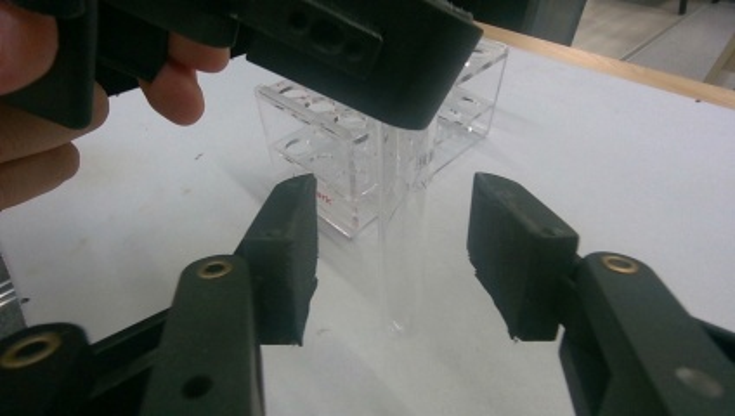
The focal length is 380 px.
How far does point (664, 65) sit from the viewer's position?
1.98m

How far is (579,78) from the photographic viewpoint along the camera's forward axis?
1.241 feet

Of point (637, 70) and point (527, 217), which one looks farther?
point (637, 70)

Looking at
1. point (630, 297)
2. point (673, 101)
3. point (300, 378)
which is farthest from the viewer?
point (673, 101)

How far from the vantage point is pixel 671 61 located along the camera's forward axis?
79.01 inches

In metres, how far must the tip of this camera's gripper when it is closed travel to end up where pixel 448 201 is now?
0.15

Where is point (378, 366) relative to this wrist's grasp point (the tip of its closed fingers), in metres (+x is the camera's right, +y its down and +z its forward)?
(-0.003, 0.067, 0.061)

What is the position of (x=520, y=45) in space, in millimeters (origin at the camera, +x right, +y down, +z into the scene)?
(200, -211, 488)

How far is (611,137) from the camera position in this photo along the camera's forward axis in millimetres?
303

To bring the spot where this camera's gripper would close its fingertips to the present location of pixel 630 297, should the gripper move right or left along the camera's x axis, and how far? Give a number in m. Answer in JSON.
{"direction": "right", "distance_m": 0.034}

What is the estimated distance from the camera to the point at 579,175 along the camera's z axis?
0.27 m

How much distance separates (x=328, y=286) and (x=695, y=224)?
23.1cm

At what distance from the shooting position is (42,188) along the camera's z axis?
11.2cm

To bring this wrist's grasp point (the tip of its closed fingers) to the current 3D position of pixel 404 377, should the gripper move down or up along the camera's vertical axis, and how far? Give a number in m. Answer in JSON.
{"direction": "down", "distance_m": 0.070}

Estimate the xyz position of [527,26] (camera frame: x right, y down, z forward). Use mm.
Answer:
(598, -675, 1395)

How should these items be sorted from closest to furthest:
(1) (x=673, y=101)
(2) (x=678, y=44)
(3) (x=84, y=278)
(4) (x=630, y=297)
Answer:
1. (4) (x=630, y=297)
2. (3) (x=84, y=278)
3. (1) (x=673, y=101)
4. (2) (x=678, y=44)

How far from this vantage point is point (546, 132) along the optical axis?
310mm

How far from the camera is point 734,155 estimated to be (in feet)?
0.93

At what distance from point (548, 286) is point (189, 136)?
312mm

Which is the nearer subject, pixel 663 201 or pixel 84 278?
pixel 84 278

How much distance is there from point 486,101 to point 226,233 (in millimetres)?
215

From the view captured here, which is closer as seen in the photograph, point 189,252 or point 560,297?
point 560,297

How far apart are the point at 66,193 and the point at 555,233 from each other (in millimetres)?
316

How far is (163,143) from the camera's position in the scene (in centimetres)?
30.9

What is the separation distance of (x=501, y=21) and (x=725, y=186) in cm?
128.0

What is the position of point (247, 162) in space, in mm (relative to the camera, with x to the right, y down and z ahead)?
(-92, -35, 288)

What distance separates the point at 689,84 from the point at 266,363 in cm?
50.5
